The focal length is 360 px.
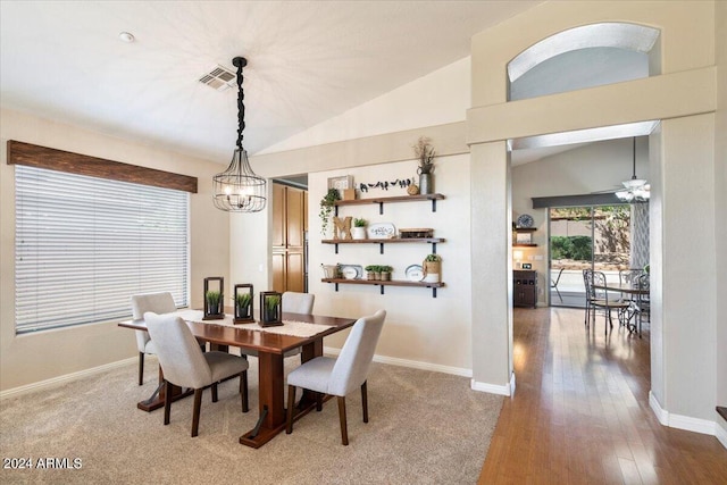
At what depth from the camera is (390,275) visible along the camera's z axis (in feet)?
13.8

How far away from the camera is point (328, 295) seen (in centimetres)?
462

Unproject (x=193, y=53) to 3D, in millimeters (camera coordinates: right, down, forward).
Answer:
(-1399, -1553, 2986)

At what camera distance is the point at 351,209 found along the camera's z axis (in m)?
4.48

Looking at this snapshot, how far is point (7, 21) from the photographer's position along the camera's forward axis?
7.87 ft

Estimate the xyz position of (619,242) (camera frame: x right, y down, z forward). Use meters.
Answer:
(5.64, 0.00, 7.98)

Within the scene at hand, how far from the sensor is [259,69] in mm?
3373

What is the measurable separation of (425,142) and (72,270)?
3.93 meters

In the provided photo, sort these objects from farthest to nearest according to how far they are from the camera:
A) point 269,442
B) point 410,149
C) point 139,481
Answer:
1. point 410,149
2. point 269,442
3. point 139,481

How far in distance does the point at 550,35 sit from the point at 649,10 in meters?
0.68

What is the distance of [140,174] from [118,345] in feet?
6.48

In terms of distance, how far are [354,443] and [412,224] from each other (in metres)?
2.34

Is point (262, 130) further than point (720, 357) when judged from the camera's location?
Yes

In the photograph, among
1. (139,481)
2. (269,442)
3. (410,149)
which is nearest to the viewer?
(139,481)

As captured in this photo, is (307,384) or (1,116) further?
(1,116)

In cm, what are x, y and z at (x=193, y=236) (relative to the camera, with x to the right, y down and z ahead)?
(-229, -8, 489)

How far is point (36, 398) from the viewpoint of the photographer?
3.23 m

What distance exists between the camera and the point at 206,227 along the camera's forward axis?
16.6 ft

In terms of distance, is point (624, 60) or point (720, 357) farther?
point (624, 60)

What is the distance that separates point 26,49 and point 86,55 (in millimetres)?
365

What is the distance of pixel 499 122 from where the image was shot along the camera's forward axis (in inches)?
130

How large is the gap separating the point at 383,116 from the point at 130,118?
271 cm

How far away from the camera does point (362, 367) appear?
2598mm
